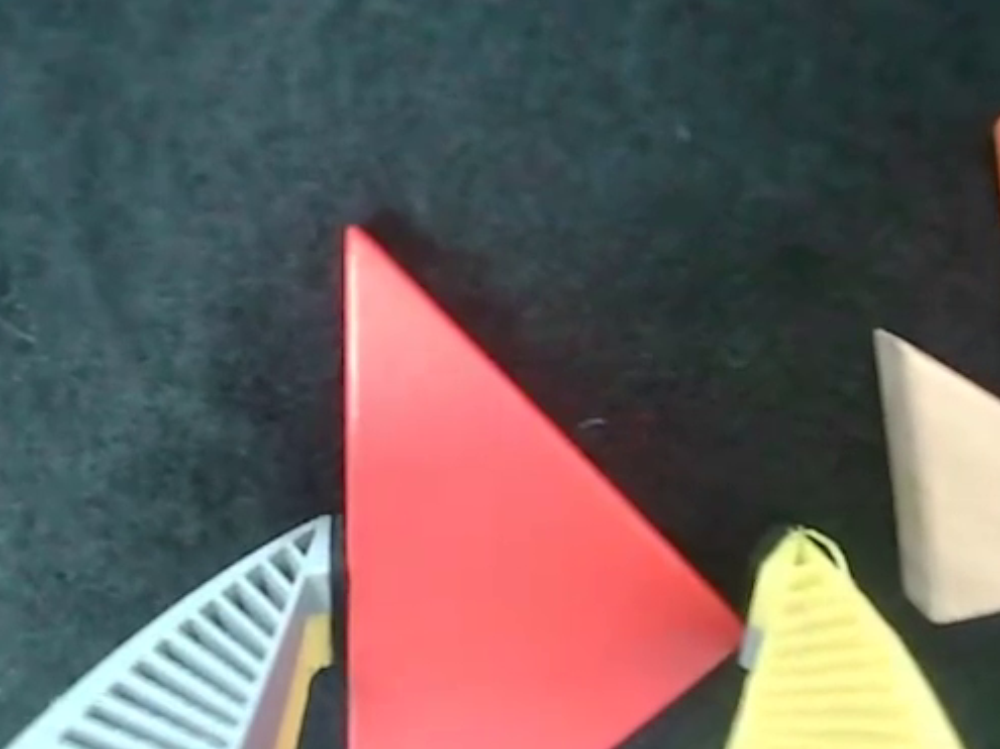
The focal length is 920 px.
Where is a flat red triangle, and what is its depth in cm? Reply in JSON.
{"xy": [449, 540], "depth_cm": 10.8}
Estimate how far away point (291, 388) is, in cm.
10.7
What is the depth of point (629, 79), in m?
0.094
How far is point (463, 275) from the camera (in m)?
0.101
